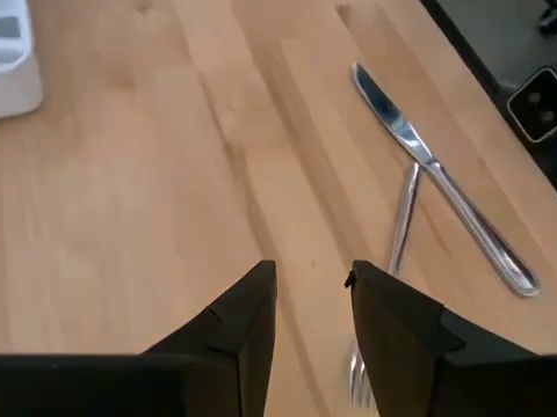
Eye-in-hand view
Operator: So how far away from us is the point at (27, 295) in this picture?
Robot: about 210 millimetres
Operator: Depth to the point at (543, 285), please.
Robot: about 249 millimetres
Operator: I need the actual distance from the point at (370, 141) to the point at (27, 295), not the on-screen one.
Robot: about 244 millimetres
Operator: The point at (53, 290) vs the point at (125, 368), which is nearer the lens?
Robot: the point at (125, 368)
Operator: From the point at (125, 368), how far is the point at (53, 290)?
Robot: about 214 millimetres
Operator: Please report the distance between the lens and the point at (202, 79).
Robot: about 292 millimetres
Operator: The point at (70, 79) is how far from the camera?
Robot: about 278 millimetres
